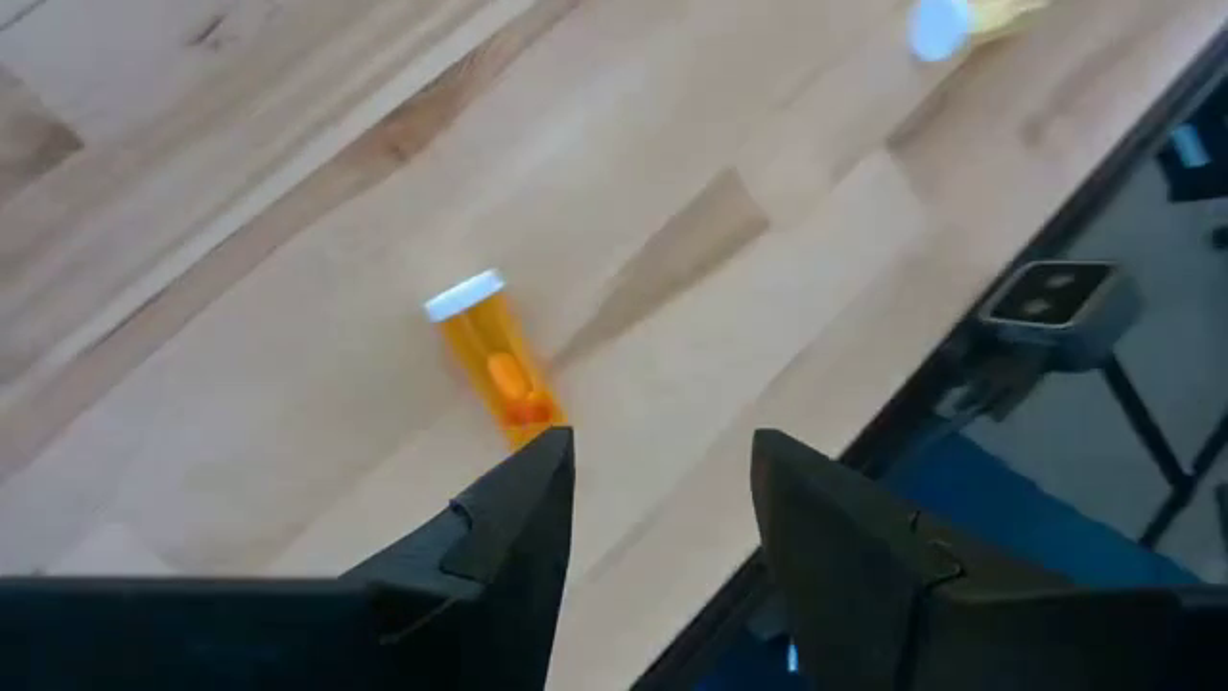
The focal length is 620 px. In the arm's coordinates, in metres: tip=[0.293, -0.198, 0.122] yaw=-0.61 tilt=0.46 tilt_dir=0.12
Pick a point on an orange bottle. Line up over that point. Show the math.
Orange bottle: pixel (471, 313)
Spot straight below the gripper: (525, 388)
Offset right in the picture ≈ -0.019 m
Offset up in the picture ≈ 0.028 m
Picture right, in the arm's axes = (cos(yaw), sin(yaw)) = (cos(-0.61), sin(-0.61)) = (0.820, -0.573)
Picture up, in the arm's axes = (-sin(yaw), cos(yaw)) = (0.573, 0.820)
Move = offset right × picture right + offset up × picture up = -0.019 × (0.820, -0.573) + 0.028 × (0.573, 0.820) = (0.000, 0.034) m
Goal = tip + move = (0.293, -0.198) + (0.000, 0.034) = (0.293, -0.164) m
Distance to move = √(0.000² + 0.034²) = 0.034 m
Lined up before moving (within 0.02 m)? 0.034 ≥ 0.02, so no
